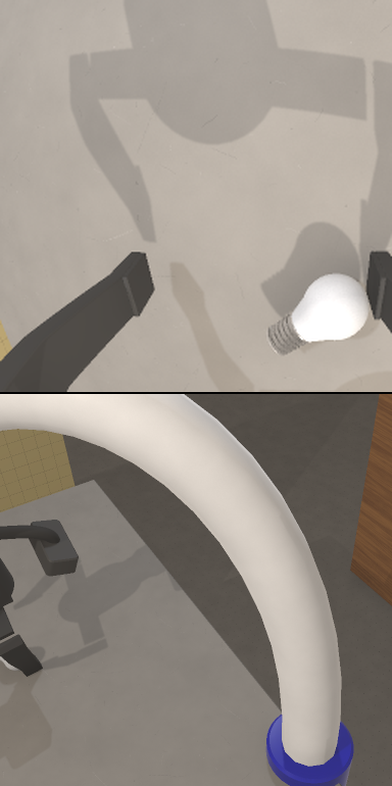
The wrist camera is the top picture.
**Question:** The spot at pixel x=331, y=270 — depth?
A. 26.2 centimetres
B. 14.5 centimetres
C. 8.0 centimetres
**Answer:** B

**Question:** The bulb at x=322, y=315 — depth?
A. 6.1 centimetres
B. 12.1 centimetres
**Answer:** B

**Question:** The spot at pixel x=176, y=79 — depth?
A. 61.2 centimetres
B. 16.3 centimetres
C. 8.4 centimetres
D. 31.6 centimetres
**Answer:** B

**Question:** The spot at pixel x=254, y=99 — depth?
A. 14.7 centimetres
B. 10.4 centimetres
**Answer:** A

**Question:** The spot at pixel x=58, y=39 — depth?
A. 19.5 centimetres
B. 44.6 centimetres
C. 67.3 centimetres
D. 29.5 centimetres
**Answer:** A

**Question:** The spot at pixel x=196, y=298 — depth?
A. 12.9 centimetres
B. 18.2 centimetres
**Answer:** B

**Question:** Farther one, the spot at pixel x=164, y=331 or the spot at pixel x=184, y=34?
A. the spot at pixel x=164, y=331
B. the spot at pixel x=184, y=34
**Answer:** A

